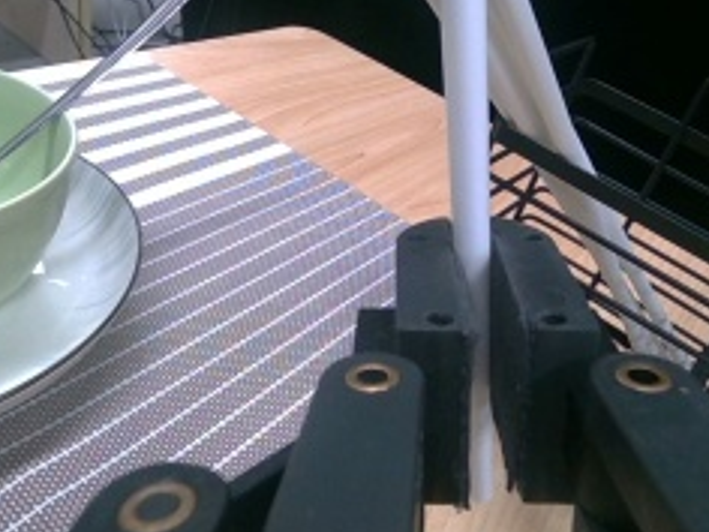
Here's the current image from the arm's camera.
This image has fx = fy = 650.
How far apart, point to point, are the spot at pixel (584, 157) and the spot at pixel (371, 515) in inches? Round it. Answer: Approximately 7 inches.
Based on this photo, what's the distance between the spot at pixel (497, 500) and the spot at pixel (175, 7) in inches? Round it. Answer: Approximately 9 inches.
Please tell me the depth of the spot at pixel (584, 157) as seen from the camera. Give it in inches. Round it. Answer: Approximately 8 inches.
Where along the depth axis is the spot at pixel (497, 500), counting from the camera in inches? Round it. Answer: Approximately 10 inches.
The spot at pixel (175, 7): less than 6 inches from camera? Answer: No.
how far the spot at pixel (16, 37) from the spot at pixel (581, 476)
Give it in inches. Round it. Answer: Approximately 75 inches.
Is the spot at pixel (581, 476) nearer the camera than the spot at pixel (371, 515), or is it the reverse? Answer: The spot at pixel (371, 515).
